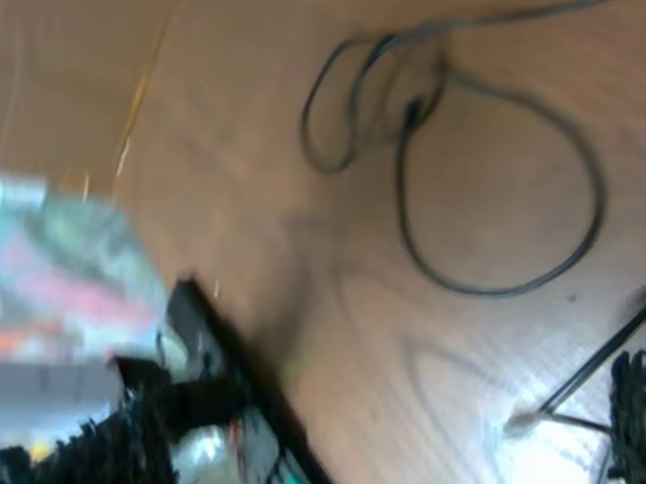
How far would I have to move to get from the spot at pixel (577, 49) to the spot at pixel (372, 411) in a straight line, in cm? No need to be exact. 34 centimetres
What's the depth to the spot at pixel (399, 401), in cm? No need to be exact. 43 centimetres
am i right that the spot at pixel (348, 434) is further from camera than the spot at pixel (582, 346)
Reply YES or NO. YES
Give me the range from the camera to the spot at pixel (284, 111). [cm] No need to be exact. 60 centimetres
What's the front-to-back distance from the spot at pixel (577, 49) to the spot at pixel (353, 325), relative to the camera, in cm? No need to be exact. 14 centimetres
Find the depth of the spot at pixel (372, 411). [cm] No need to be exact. 46 centimetres
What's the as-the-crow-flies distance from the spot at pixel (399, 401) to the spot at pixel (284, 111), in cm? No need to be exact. 35 centimetres
